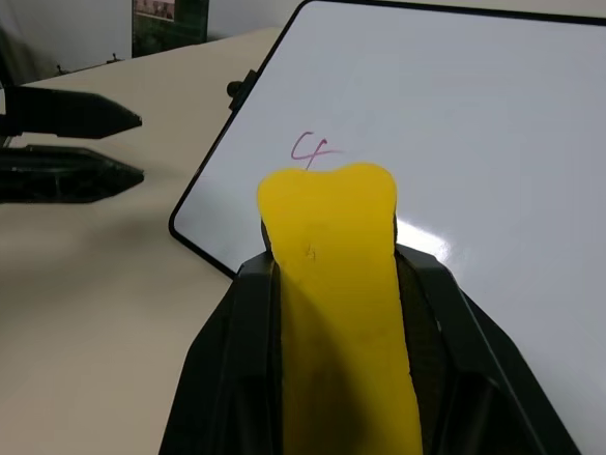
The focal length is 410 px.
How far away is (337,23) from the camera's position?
0.897 feet

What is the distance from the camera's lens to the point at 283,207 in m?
0.095

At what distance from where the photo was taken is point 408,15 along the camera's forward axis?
0.819ft

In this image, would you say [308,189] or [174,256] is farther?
[174,256]

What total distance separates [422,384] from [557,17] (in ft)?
0.712

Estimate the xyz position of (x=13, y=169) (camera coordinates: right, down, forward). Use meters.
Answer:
(-0.127, -0.025, 0.174)

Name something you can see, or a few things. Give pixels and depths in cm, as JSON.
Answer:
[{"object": "eraser", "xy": [336, 257], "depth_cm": 8.8}]

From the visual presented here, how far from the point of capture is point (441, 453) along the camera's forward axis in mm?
69

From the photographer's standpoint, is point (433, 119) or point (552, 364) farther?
point (433, 119)

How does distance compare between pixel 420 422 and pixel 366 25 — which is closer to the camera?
pixel 420 422

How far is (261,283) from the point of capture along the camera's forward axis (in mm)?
79

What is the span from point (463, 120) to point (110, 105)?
8.23 inches

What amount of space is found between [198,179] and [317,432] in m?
0.229

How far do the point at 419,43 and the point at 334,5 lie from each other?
76 mm

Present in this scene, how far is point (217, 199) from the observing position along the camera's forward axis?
268 mm

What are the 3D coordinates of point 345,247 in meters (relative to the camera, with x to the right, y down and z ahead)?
(0.009, 0.004, 0.090)

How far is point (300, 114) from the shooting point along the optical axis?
261 millimetres

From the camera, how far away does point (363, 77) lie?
0.249m
